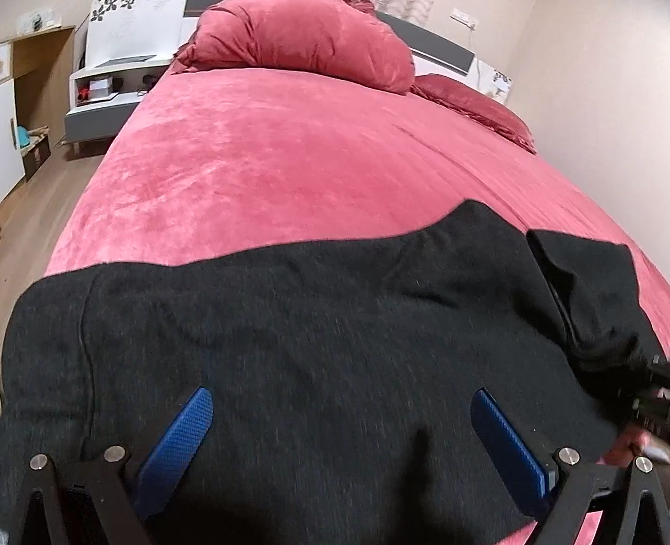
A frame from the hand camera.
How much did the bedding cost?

I can't tell the bedding's price from a photo.

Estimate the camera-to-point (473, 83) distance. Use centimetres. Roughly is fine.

181cm.

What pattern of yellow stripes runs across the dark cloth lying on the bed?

The dark cloth has no yellow stripes; it looks plain.

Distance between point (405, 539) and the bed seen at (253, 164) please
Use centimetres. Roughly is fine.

34cm.

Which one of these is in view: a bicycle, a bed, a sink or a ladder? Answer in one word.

Bed

